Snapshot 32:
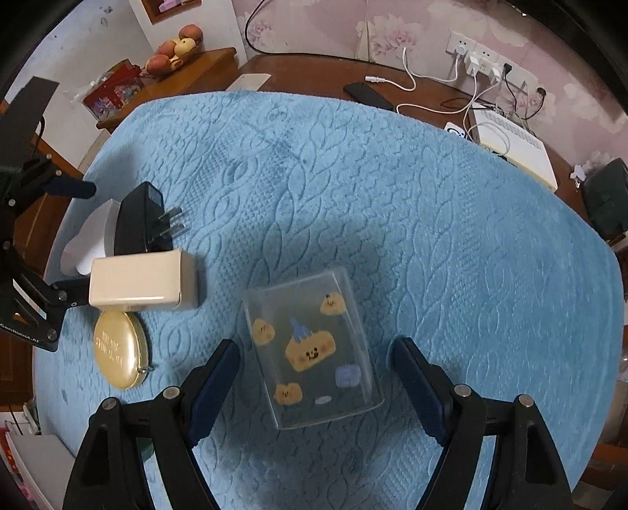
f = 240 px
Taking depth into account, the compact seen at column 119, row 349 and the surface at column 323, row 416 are 122 millimetres apart.
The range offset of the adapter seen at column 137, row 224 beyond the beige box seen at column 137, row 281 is 22 millimetres.
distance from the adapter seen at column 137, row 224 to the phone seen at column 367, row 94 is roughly 692 millimetres
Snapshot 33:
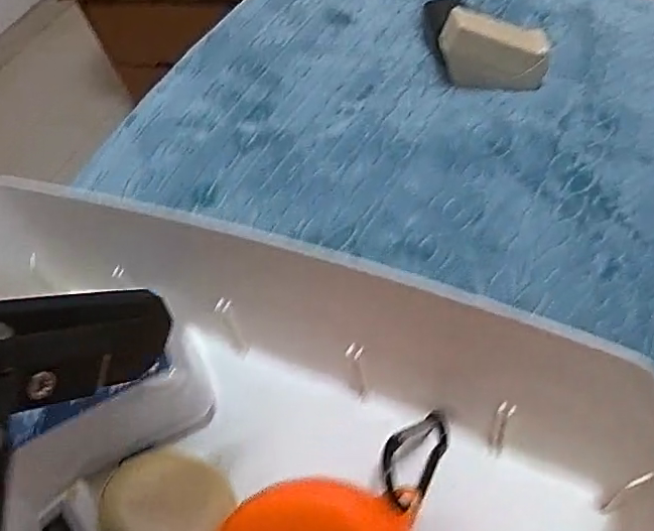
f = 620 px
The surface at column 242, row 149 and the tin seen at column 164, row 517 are 220 millimetres apart.
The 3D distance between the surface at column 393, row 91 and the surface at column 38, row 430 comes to 272 millimetres.
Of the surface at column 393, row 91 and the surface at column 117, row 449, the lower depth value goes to the surface at column 117, row 449.
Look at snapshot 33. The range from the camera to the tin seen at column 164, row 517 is 207 millimetres.
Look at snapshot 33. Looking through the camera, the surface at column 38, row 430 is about 221 millimetres away.
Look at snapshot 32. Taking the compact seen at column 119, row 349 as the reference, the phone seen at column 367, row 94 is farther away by 433 millimetres.
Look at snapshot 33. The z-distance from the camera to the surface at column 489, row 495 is 218 millimetres.
